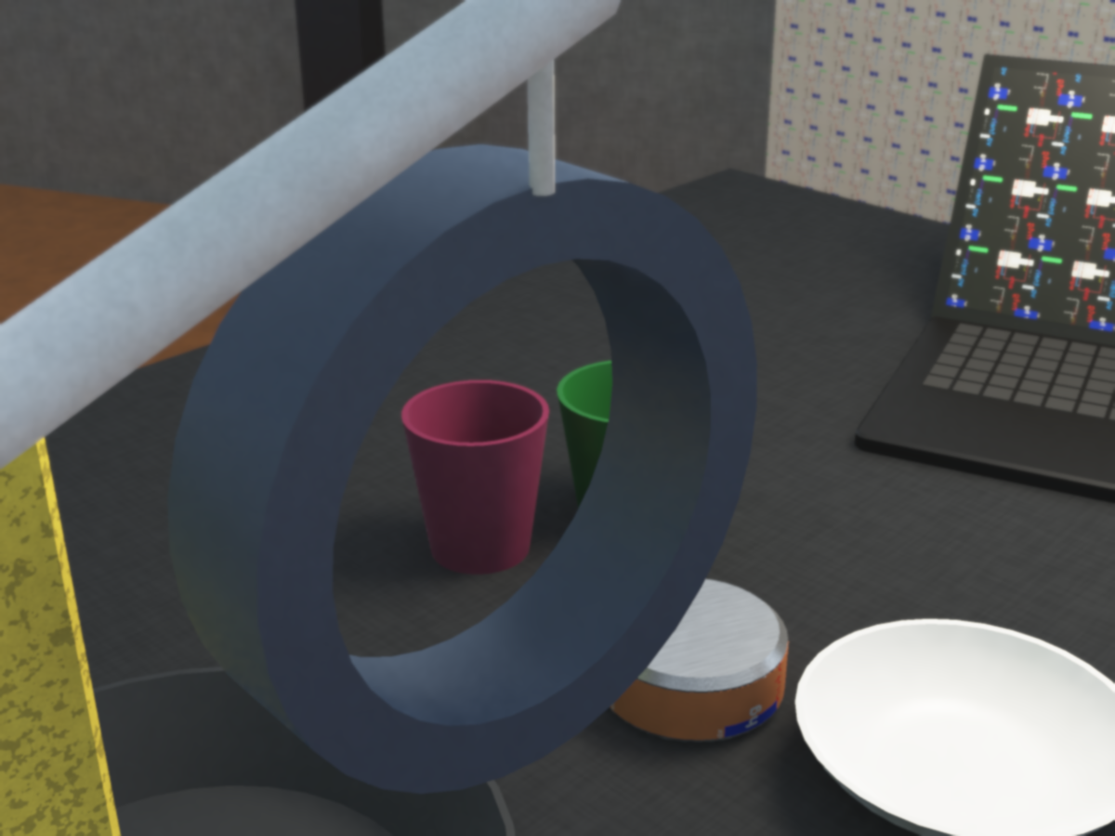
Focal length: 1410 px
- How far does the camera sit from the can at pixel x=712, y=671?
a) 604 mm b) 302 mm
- a
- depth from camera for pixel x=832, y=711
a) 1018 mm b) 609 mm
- b
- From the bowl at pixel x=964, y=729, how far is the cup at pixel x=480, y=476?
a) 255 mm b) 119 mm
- a
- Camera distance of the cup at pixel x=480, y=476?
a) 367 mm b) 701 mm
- b
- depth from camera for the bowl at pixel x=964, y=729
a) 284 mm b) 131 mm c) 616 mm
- c
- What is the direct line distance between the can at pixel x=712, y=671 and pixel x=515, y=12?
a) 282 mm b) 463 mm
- b
